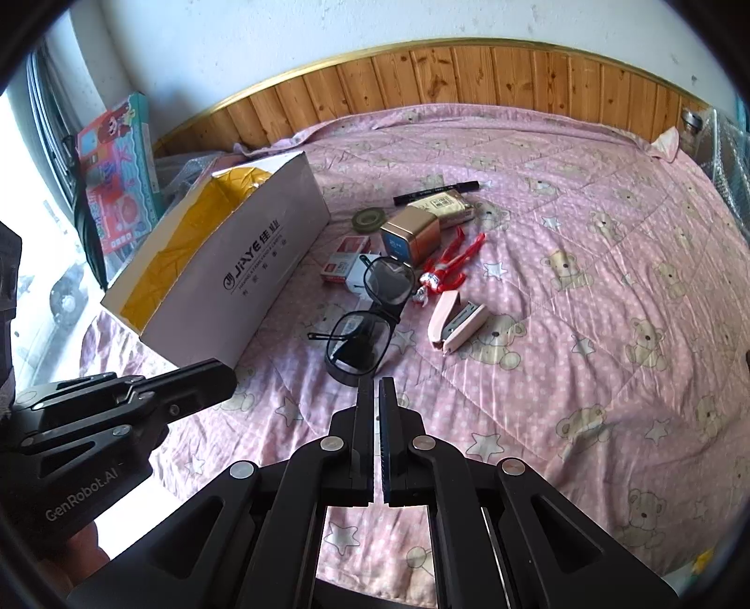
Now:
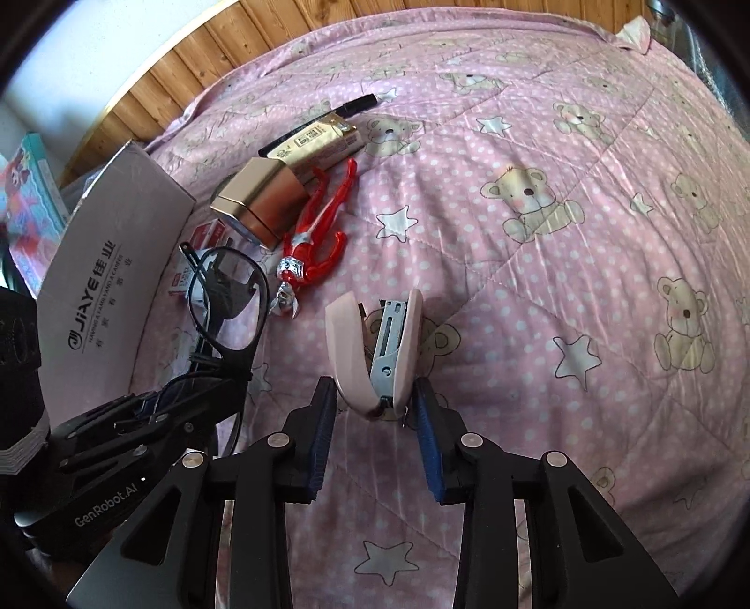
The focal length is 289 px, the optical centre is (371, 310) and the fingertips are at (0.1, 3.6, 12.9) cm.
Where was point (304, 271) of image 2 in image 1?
[439, 285]
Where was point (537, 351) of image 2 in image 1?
[563, 340]
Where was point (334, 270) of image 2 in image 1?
[458, 287]
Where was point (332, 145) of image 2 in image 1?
[457, 213]
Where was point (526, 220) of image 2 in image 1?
[562, 280]
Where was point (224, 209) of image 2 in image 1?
[398, 233]
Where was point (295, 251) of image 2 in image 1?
[435, 272]
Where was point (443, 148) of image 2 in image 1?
[521, 232]
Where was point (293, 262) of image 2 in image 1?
[433, 277]
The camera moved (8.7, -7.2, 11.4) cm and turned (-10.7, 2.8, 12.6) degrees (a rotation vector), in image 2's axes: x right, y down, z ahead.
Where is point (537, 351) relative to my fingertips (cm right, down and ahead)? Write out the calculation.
In image 1: (563, 340)
Lens distortion: too large to triangulate
Depth: about 11.9 cm
Right of the camera: about 7.8 cm
Down from the camera: about 1.9 cm
From the fingertips = (right, down, depth) - fingertips = (7.8, 1.9, 11.9) - (0.1, 3.6, 12.9) = (7.7, -1.7, -1.0) cm
Between the fingers? no
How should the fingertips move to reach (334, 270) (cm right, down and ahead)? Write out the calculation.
In image 1: (458, 287)
Lens distortion: small
With the camera's turn undone = (458, 287) rotated by (10.7, -2.8, -12.6) degrees = (433, 215)
Disparity in x = 433 - 334 = 99 px
Pixels from centre = 433 - 371 = 62 px
Depth = (focal length * move right - pixels from centre * move ahead) / disparity = (289 * 8.7 - 62 * 11.4) / 99 = (2514.3 - 706.8) / 99 = 1807.5 / 99 = 18.3 cm
Right of the camera = (x - centre x) * depth / focal length = (334 - 371) * 18.3 / 289 = -2.3 cm
Down from the camera = (y - centre y) * depth / focal length = (270 - 310) * 18.3 / 289 = -2.5 cm
From the fingertips = (right, down, depth) - fingertips = (-2.3, -2.5, 18.3) - (0.1, 3.6, 12.9) = (-2.4, -6.1, 5.4) cm
Between the fingers? no
